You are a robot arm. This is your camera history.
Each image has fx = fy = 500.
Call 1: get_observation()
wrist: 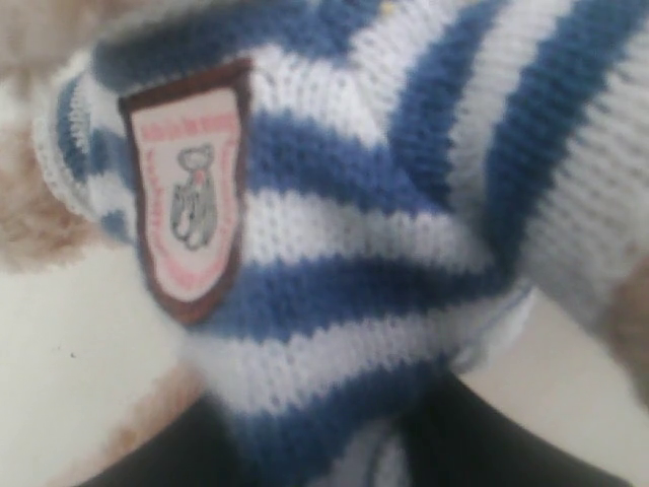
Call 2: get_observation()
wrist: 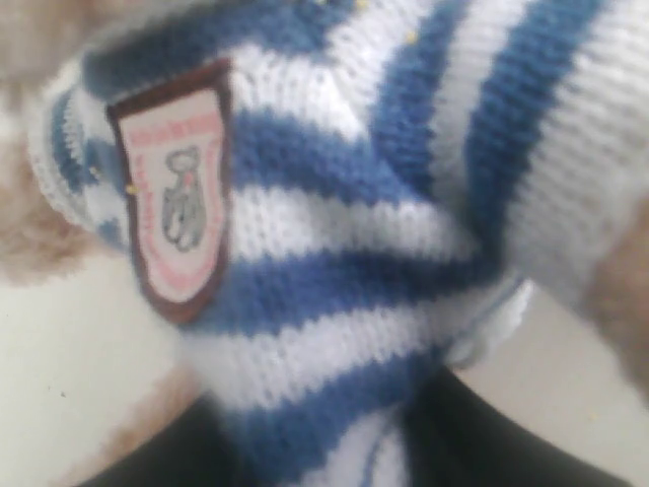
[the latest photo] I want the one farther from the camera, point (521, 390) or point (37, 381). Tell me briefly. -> Seen from the camera, of point (521, 390) and point (37, 381) the further one is point (37, 381).
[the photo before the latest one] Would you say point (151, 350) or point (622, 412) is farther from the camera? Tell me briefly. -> Of the pair point (151, 350) and point (622, 412), the one farther out is point (151, 350).
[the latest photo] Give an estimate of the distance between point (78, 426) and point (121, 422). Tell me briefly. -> Point (78, 426) and point (121, 422) are 0.030 meters apart.
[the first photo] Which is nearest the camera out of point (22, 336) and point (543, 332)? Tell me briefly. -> Looking at point (22, 336) and point (543, 332), what sits nearer the lens is point (543, 332).
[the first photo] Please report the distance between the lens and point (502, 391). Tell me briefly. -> The range from the camera to point (502, 391) is 0.205 meters.
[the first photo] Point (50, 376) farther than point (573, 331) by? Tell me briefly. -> Taking point (573, 331) as the reference, point (50, 376) is farther away by 0.103 meters.
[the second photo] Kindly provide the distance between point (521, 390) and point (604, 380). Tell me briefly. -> Taking depth into account, point (521, 390) and point (604, 380) are 0.030 meters apart.
